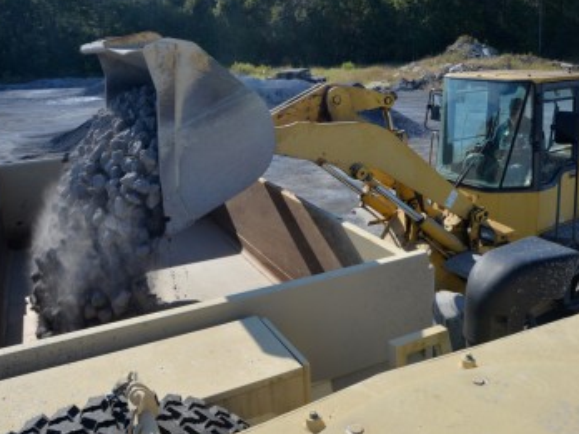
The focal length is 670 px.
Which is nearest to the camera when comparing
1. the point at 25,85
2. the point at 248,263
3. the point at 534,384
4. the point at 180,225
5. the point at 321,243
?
the point at 534,384

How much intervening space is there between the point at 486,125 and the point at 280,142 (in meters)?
1.82

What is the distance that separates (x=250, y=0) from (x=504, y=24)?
16.3 m

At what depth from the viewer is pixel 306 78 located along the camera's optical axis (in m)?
23.2

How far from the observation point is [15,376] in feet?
7.79

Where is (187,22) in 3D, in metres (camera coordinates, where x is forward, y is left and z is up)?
(45.06, 6.65, 12.80)

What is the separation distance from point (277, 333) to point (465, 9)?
41179 mm

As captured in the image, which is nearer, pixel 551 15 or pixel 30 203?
pixel 30 203

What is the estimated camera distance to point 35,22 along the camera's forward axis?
41883mm

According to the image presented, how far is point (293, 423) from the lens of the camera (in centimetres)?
145

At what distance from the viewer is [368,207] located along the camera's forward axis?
17.4 ft

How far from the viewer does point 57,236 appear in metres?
3.70

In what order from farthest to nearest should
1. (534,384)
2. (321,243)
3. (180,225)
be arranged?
(321,243) > (180,225) > (534,384)

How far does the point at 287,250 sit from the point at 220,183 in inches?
48.7

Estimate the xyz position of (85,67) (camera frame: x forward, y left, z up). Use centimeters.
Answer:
(4156, 1210, 896)

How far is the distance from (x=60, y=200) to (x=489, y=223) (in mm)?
3056

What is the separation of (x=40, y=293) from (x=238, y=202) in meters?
2.01

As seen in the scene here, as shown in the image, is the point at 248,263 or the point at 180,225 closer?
the point at 180,225

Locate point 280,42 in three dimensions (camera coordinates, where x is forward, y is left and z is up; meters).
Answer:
(43.79, 0.53, 11.31)

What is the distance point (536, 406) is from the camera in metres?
1.42

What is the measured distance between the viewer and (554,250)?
8.00ft

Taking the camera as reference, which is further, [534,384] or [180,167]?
[180,167]

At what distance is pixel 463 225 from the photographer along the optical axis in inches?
202
